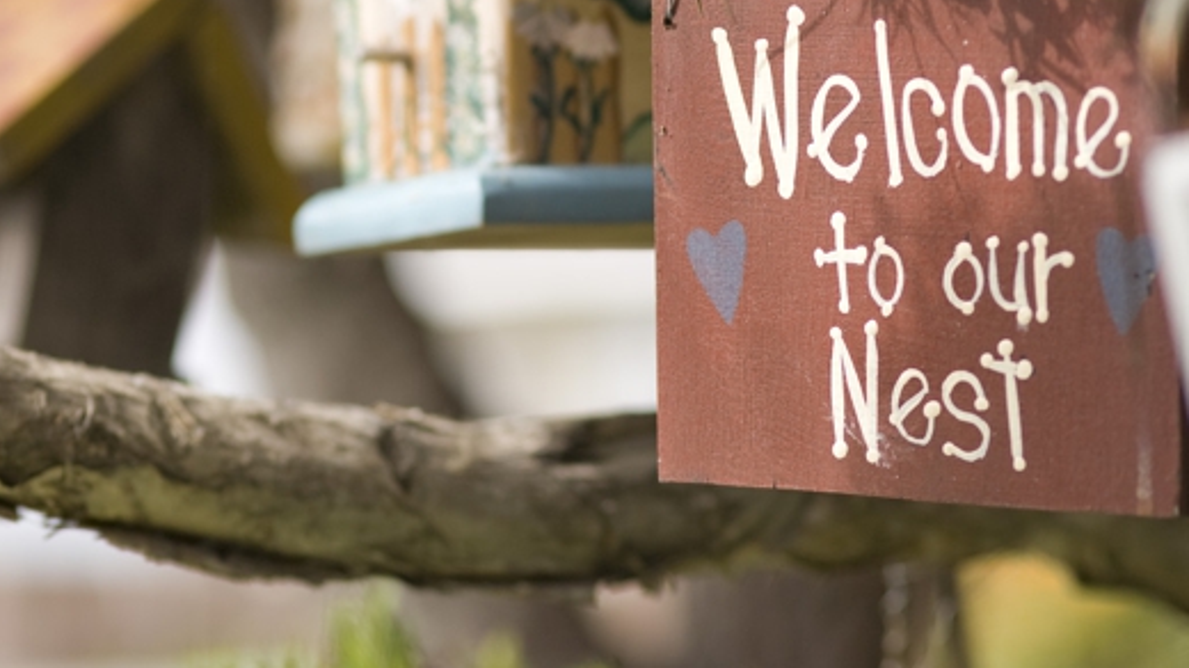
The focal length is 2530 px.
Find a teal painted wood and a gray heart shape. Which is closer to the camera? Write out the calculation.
Teal painted wood: pixel (483, 209), depth ~ 92.7 cm
Gray heart shape: pixel (1123, 275), depth ~ 66.7 cm
Comparison: 66.7 < 92.7
Closer to the camera: gray heart shape
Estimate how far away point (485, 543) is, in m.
0.964
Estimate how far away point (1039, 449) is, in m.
0.681
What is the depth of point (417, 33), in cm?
103.7
